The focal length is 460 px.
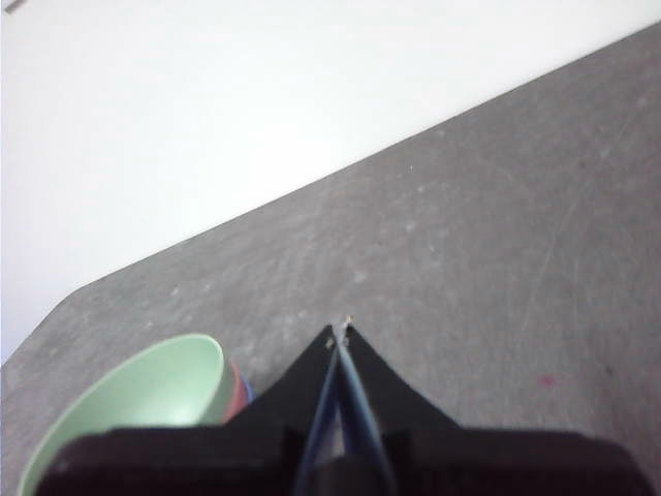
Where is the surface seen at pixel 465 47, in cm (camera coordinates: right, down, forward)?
(19.2, -30.3, 71.1)

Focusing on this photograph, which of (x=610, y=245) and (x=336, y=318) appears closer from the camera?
(x=610, y=245)

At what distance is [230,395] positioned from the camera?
30.9cm

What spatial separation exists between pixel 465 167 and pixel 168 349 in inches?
16.37

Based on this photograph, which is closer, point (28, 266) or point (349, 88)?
point (349, 88)

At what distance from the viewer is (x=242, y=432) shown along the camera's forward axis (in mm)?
58

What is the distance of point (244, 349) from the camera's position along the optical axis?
52.2cm

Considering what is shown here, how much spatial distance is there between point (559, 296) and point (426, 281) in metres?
0.127

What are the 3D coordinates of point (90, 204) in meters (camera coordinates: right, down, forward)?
(-0.497, -0.085, 0.936)

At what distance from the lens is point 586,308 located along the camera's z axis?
337mm

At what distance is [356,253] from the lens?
0.567 metres

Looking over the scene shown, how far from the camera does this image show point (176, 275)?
0.819m

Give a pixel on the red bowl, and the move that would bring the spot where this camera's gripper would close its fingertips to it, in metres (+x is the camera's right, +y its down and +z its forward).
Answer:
(234, 395), offset (-0.070, 0.074, 0.180)

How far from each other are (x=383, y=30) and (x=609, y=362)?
0.585 metres

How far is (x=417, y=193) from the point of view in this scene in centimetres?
60.8

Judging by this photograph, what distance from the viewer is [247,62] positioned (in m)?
0.756

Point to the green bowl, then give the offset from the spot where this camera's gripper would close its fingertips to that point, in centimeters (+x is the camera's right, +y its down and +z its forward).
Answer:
(135, 408), offset (-16.8, 10.9, 25.4)

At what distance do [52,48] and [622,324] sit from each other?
2.937 feet

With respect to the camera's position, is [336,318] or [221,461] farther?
[336,318]
